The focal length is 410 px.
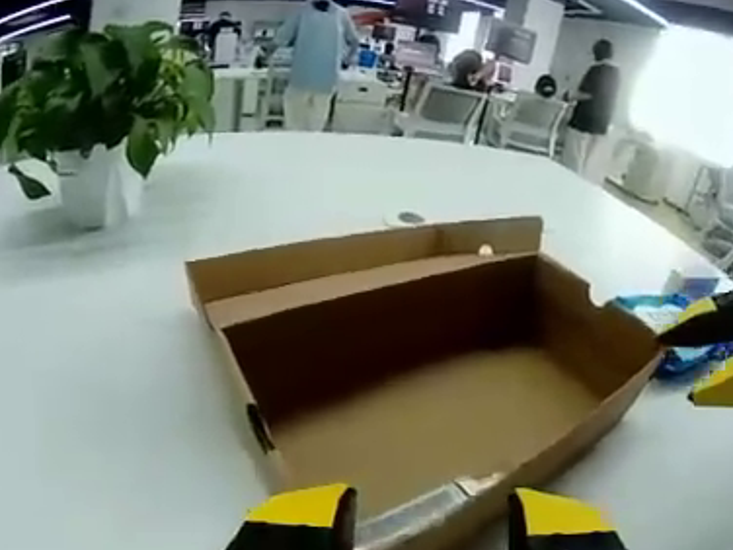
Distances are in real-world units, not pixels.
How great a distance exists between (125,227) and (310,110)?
242.9 cm

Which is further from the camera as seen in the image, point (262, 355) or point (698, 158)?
point (698, 158)

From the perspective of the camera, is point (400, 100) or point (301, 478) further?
point (400, 100)

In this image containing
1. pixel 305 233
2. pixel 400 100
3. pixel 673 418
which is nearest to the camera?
pixel 673 418

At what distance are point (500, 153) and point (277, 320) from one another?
1.074m

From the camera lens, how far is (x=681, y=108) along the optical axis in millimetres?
3419

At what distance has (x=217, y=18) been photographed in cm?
495.1

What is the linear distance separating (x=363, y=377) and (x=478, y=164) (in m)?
0.798

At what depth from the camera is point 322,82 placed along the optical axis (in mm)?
2557

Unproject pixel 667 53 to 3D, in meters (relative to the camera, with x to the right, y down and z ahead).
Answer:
(3.476, -2.815, 3.446)

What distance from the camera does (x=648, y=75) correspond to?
12.343ft

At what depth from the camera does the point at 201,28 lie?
4.812 meters

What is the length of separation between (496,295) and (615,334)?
0.113 meters

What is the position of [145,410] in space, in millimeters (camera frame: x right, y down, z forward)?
(-176, 100, 275)

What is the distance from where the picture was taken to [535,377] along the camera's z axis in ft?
1.110

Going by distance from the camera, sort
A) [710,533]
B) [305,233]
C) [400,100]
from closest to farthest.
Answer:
[710,533] < [305,233] < [400,100]

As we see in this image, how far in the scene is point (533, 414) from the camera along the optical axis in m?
0.300

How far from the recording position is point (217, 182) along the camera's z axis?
0.692 m

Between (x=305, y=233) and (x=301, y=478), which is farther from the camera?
(x=305, y=233)

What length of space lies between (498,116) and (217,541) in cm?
353.8

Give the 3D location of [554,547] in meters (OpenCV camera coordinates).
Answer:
(0.038, 0.058, 0.066)

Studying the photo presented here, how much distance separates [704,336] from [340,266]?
1.139ft

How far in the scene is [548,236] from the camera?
636 mm
